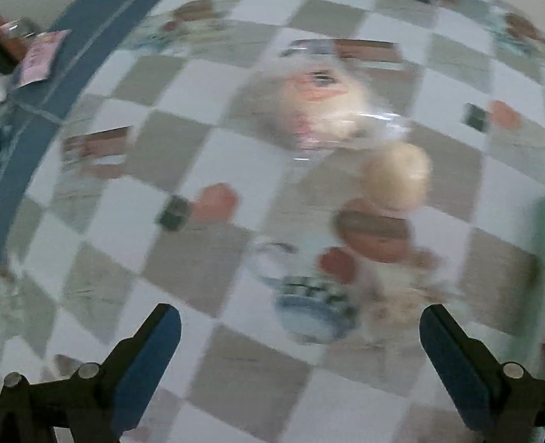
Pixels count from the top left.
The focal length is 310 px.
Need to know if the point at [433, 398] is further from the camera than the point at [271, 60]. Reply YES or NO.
NO
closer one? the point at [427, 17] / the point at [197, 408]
the point at [197, 408]
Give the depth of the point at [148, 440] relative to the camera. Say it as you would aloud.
sixteen centimetres
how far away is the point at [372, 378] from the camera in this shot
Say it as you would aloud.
sixteen centimetres
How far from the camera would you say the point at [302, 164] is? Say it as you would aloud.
twenty centimetres
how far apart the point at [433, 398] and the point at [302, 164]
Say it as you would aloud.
eighteen centimetres
